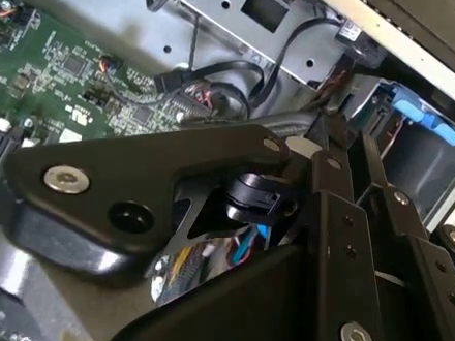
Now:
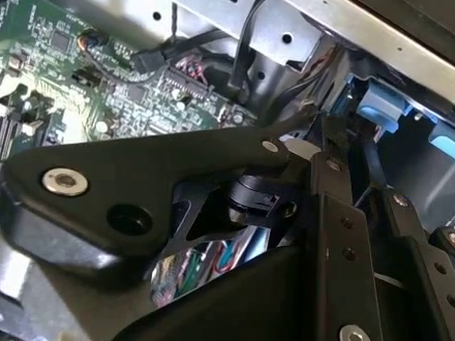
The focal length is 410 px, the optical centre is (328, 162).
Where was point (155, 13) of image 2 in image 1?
[166, 47]
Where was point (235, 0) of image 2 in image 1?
[273, 31]
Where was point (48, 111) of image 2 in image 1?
[46, 129]
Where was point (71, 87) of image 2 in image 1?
[76, 107]
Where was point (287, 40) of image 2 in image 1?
[310, 65]
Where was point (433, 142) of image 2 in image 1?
[435, 129]
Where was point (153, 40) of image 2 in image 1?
[162, 69]
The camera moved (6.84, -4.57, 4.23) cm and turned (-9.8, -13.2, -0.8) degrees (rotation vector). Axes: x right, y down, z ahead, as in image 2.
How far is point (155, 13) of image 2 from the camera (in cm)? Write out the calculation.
Match in image 1: (166, 47)
Lens distortion: small
Corrected for the turn = (166, 47) rotated by (9.8, 13.2, 0.8) degrees = (263, -25)
Parallax in x = 263 - 155 = 108 px
Pixels from centre = 263 - 328 = -65 px
Depth = (focal length · move right - pixels from centre · move ahead) / parallax = (410 · 6.84 - (-65) · 4.23) / 108 = (2804.4 - (-274.95)) / 108 = 3079.35 / 108 = 28.5 cm
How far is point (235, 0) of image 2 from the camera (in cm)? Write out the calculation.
Match in image 1: (273, 31)
Lens distortion: small
Corrected for the turn = (273, 31) rotated by (9.8, 13.2, 0.8) degrees = (370, -51)
Parallax in x = 370 - 235 = 135 px
Pixels from centre = 370 - 328 = 42 px
Depth = (focal length · move right - pixels from centre · move ahead) / parallax = (410 · 6.84 - 42 · 4.23) / 135 = (2804.4 - 177.66) / 135 = 2626.74 / 135 = 19.5 cm
